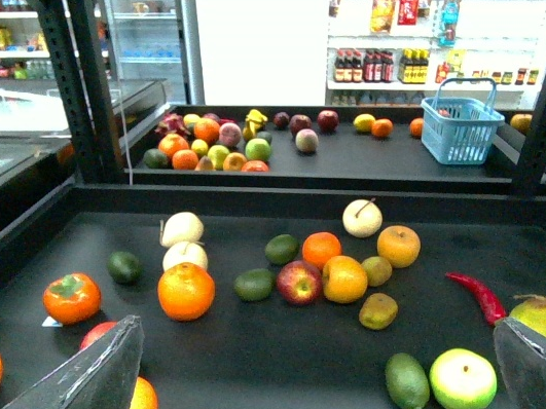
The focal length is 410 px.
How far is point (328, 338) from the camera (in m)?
0.68
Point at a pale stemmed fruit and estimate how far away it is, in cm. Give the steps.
Pixel: (362, 218)
Opposite edges: (341, 218), (381, 218)
Apparent size = 381 − 341 = 40 px
True size ≈ 9.0 cm
Depth = focal length × true size ÷ apparent size = 410 × 9.0 ÷ 40 = 92.2 cm
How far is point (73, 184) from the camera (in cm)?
109.3
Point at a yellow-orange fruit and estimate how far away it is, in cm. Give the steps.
Pixel: (344, 279)
Opposite edges: (345, 255), (345, 303)
Apparent size = 303 − 255 = 48 px
True size ≈ 8.7 cm
Depth = focal length × true size ÷ apparent size = 410 × 8.7 ÷ 48 = 74.3 cm
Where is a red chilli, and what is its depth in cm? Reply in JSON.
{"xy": [481, 297], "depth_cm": 73.4}
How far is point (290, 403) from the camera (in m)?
0.57
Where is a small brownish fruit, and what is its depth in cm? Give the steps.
Pixel: (377, 310)
Opposite edges: (371, 329), (386, 295)
Apparent size = √((386 − 371)² + (329 − 295)²) = 37 px
True size ≈ 6.6 cm
Depth = focal length × true size ÷ apparent size = 410 × 6.6 ÷ 37 = 73.1 cm
